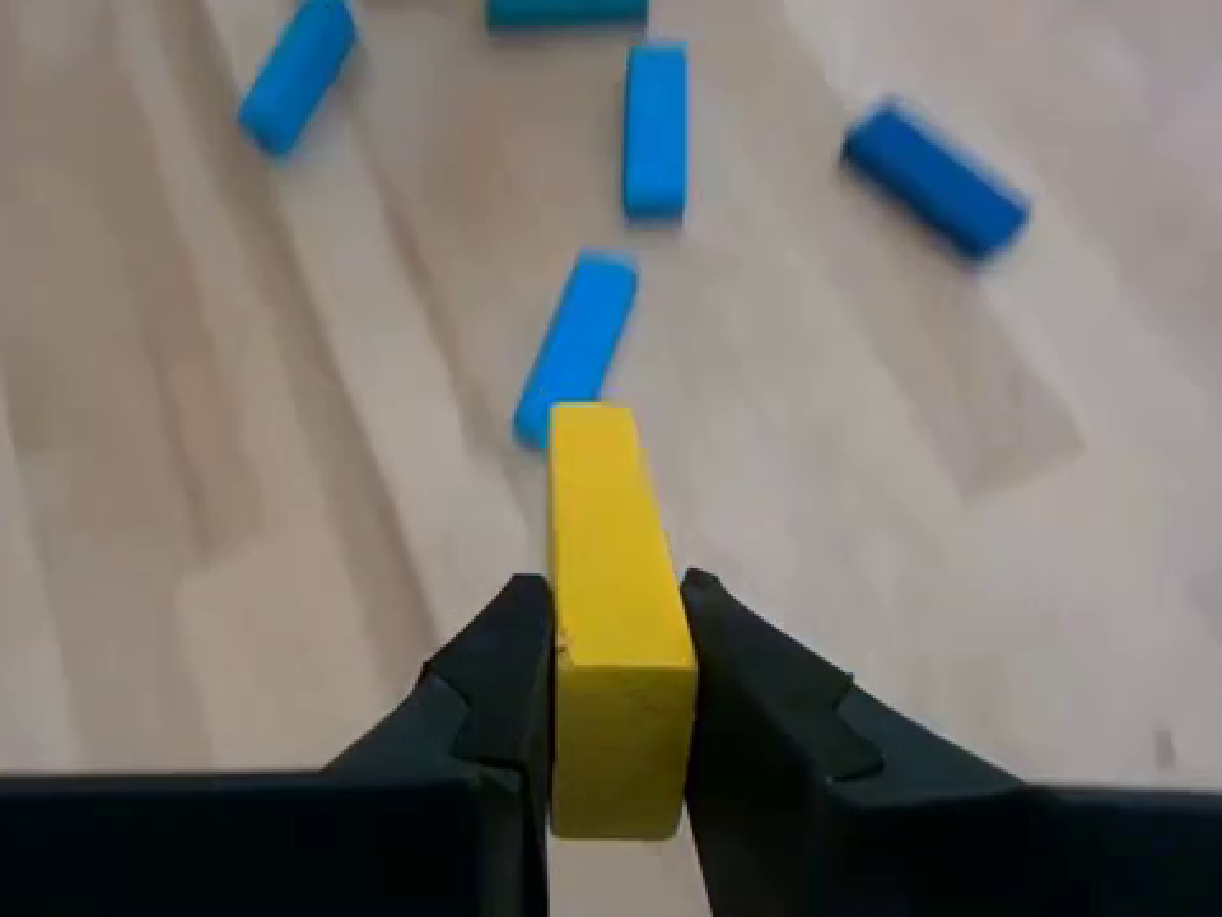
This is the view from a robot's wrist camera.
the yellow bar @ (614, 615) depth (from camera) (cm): 8.8
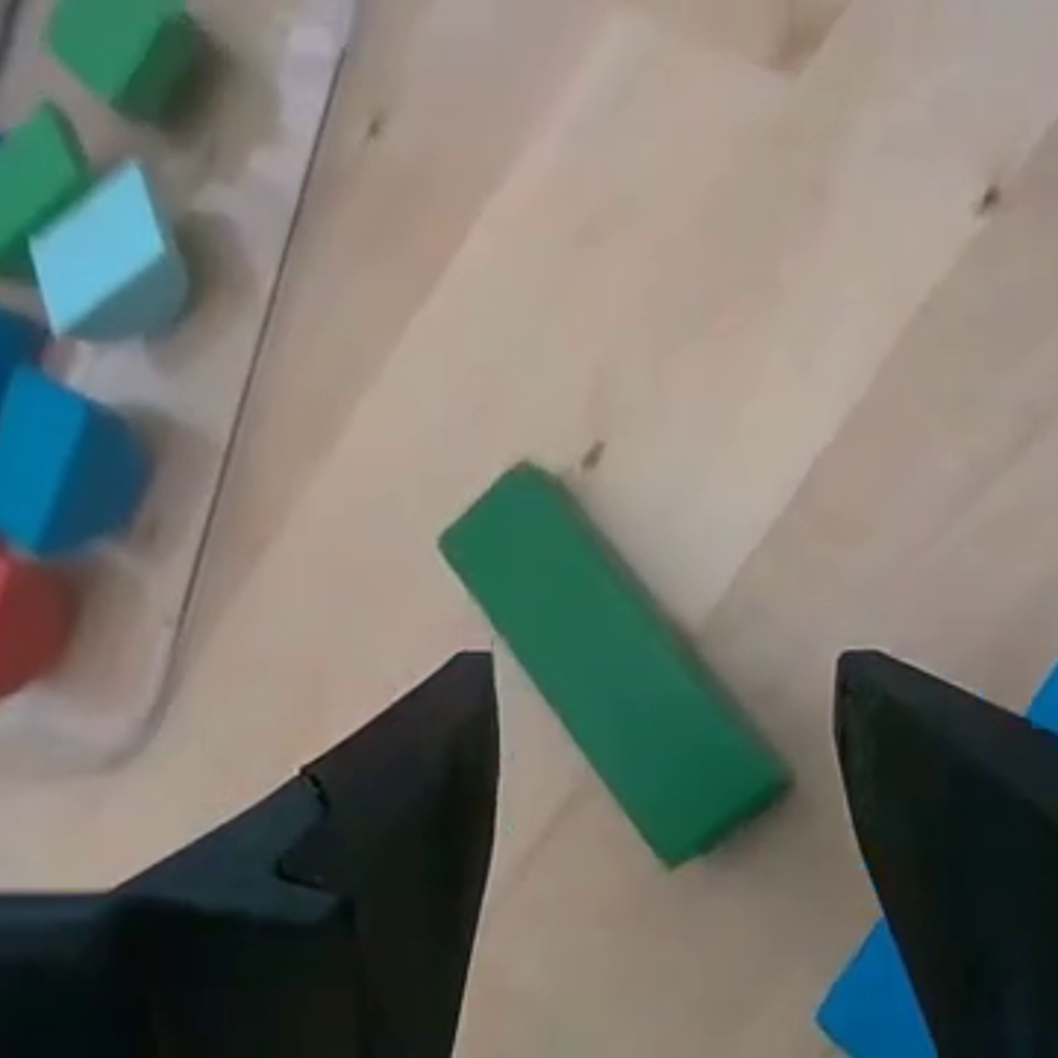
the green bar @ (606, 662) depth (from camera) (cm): 17.0
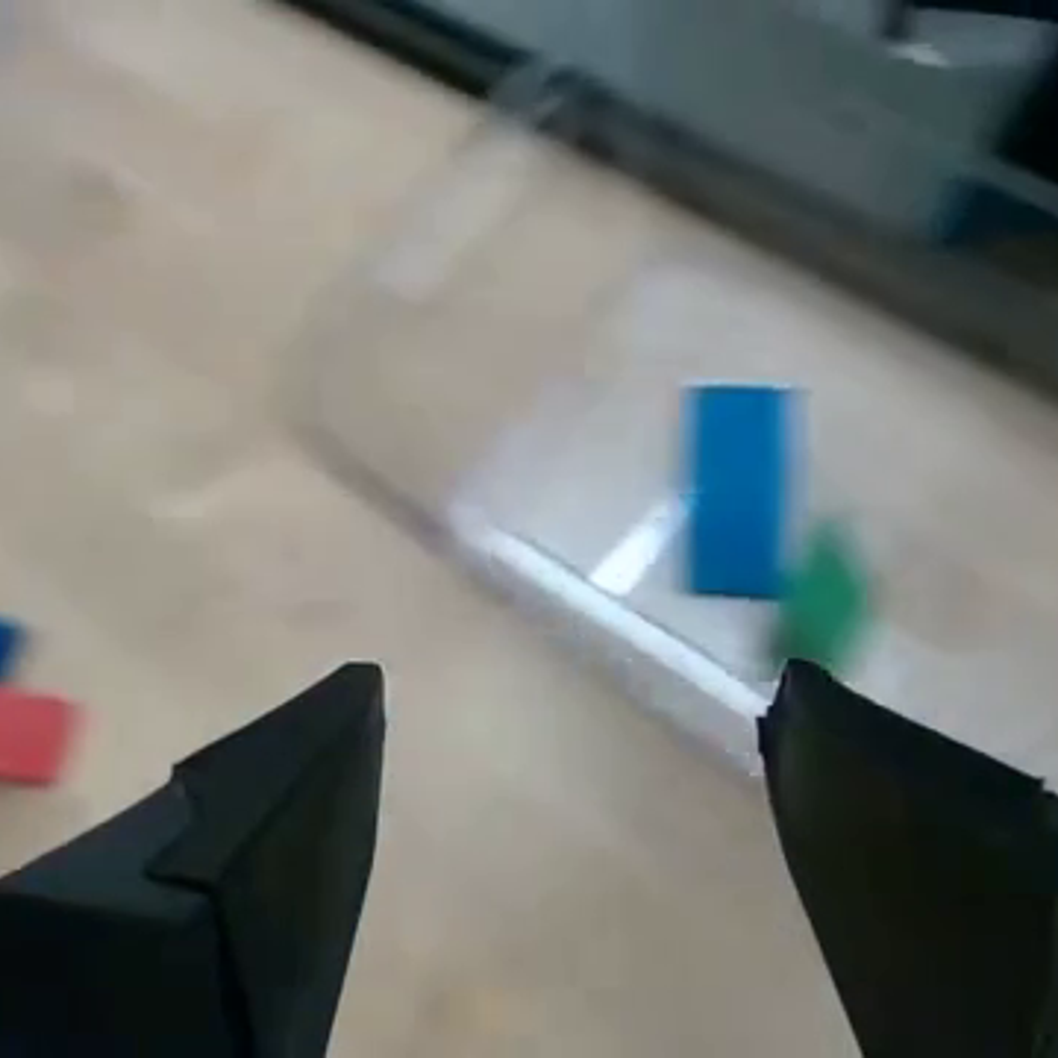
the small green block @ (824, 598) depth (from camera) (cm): 29.8
